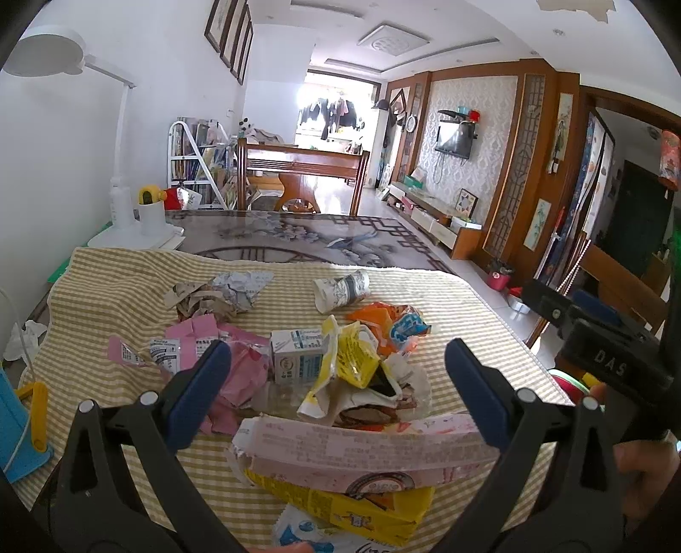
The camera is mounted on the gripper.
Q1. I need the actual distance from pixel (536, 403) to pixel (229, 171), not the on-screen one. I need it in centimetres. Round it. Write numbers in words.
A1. One hundred seventy-nine centimetres

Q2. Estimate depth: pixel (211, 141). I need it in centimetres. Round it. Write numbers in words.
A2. One hundred thirty-three centimetres

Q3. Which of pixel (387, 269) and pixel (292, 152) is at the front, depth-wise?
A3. Pixel (387, 269)

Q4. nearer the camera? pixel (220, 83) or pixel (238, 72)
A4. Pixel (220, 83)

